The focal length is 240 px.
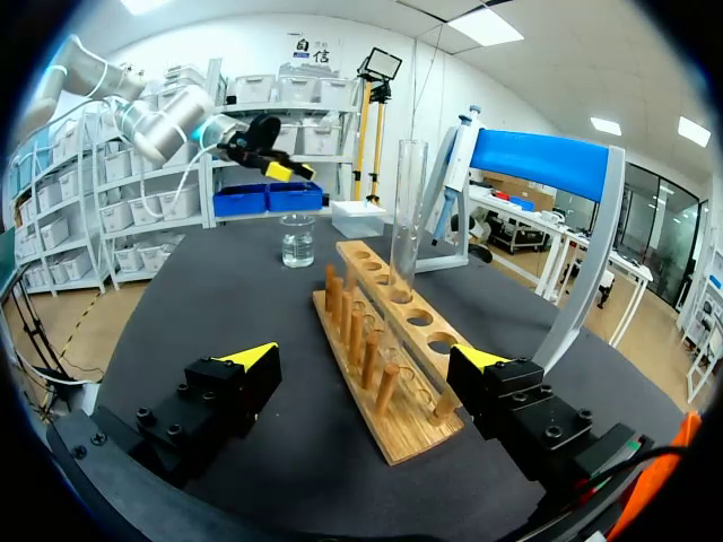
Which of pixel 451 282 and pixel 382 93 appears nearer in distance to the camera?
pixel 451 282

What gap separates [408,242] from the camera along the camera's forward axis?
0.589 feet

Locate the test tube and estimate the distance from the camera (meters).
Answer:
(408, 203), 0.168 meters

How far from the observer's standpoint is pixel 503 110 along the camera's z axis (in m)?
2.718

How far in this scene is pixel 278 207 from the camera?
164.6cm

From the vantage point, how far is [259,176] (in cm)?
200.9

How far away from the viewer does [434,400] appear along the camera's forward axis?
177 mm

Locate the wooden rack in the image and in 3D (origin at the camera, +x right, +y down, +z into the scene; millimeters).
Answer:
[384, 350], at (18, 87, 227)

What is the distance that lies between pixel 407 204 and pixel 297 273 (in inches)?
10.99

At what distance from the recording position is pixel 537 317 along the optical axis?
310 mm

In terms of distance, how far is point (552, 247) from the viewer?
134.5 centimetres

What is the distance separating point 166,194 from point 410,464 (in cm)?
202.6

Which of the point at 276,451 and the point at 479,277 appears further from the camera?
the point at 479,277

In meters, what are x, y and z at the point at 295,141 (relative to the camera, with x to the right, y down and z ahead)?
(-0.507, -0.871, 1.496)

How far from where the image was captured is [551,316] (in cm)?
31.1

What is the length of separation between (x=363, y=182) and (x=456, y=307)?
2.252 metres

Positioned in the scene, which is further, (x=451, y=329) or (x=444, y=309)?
(x=444, y=309)

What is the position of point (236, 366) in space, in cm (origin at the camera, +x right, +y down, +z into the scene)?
(-4.4, 3.5, 6.7)

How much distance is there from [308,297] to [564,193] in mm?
6267
